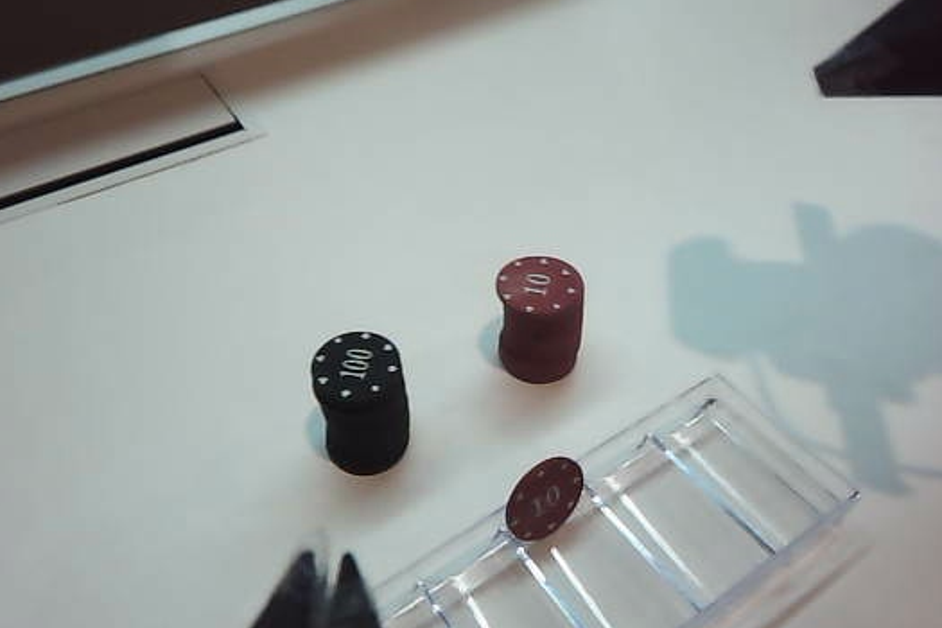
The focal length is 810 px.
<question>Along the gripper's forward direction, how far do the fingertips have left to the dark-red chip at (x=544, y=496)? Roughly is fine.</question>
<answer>18 cm</answer>
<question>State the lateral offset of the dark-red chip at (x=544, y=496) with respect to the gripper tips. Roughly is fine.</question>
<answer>right 6 cm</answer>
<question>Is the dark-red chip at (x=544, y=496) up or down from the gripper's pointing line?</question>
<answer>down</answer>
